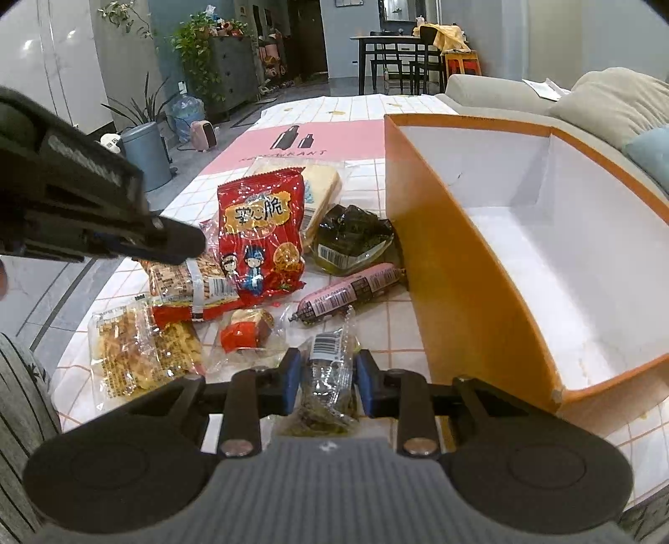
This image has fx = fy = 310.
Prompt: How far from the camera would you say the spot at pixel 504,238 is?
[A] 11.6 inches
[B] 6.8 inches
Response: [A] 11.6 inches

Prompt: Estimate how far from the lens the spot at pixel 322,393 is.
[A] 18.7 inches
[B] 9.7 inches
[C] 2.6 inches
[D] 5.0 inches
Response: [D] 5.0 inches

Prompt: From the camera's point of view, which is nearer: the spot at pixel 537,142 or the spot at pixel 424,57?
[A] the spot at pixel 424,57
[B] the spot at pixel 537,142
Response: [B] the spot at pixel 537,142

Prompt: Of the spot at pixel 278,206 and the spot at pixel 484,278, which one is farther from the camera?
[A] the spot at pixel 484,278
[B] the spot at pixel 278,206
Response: [B] the spot at pixel 278,206

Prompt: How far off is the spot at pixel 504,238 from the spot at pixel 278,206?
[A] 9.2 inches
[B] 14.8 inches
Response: [A] 9.2 inches

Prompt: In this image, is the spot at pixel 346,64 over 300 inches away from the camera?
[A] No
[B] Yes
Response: [A] No

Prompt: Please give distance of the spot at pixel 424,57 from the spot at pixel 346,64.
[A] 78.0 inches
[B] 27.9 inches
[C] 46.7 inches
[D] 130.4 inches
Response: [A] 78.0 inches

